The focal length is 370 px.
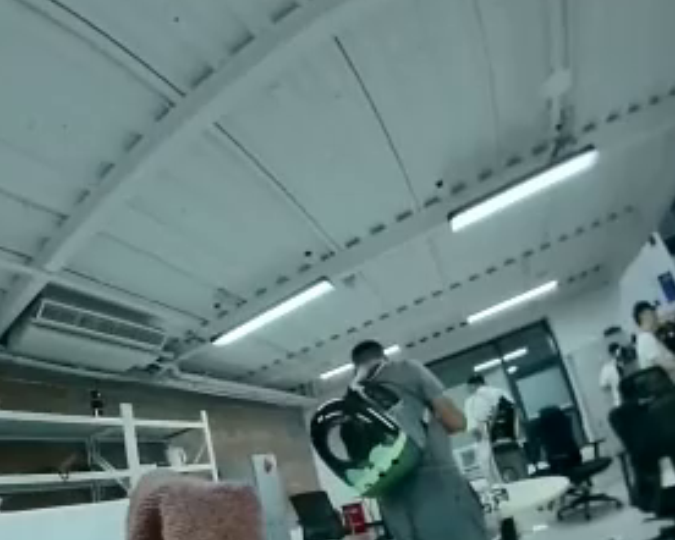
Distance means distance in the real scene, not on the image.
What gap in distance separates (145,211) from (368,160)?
4.953 feet

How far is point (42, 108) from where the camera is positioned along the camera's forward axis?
1458 millimetres

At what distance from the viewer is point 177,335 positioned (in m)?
3.705

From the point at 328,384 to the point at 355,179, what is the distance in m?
3.780

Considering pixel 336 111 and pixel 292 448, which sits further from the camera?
pixel 292 448

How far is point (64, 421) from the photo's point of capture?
1978mm

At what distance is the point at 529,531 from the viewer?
10.129ft

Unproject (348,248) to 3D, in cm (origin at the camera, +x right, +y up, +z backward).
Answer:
(9.7, 19.4, -344.4)

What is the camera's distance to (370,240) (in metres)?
3.398

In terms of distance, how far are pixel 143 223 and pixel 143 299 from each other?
0.976 metres

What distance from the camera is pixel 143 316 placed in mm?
3160

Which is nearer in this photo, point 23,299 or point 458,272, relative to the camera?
point 23,299

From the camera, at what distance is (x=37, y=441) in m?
2.137

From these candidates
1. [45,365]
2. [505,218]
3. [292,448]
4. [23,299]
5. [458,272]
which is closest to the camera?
[23,299]

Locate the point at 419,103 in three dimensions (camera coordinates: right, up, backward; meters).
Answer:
(0.518, 1.007, -2.378)

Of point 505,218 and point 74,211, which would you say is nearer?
point 74,211

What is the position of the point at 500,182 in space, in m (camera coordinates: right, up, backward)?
(1.314, 0.737, -3.179)

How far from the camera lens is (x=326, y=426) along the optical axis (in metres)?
1.390

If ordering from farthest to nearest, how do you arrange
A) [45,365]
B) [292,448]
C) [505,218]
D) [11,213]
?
[292,448] → [505,218] → [45,365] → [11,213]

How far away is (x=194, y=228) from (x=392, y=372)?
1.809 meters

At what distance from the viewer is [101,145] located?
177.5cm

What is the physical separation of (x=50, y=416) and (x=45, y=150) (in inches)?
69.67

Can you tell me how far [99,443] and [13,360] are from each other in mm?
1139
